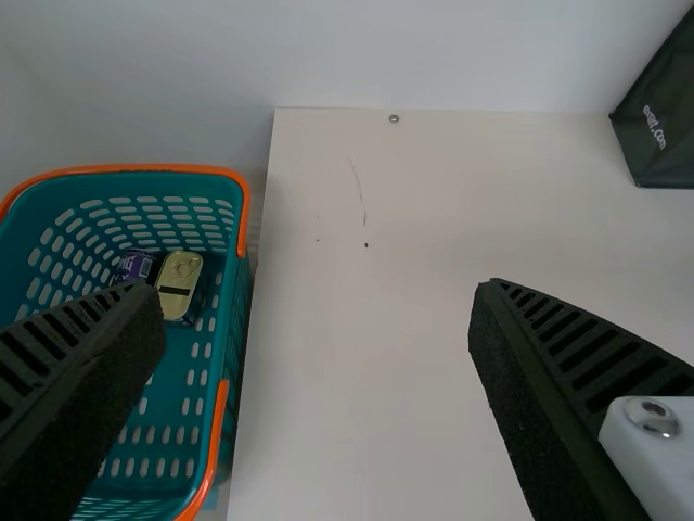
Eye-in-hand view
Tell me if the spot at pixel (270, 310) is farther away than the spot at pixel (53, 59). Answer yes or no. no
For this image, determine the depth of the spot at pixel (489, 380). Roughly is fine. The spot at pixel (489, 380) sits 10 cm from the camera.
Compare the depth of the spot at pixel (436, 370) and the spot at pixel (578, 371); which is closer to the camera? In this photo, of the spot at pixel (436, 370) and the spot at pixel (578, 371), the one closer to the camera is the spot at pixel (578, 371).
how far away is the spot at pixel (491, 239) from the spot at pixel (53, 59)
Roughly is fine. The distance separating the spot at pixel (53, 59) and the spot at pixel (491, 239) is roughly 61 cm.
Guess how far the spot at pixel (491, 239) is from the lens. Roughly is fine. The depth of the spot at pixel (491, 239) is 51 cm.
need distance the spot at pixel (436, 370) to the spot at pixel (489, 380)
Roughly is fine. The direct distance between the spot at pixel (436, 370) and the spot at pixel (489, 380) works out to 35 cm.
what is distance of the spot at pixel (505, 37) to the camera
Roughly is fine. The scene depth at the spot at pixel (505, 37) is 52 cm.
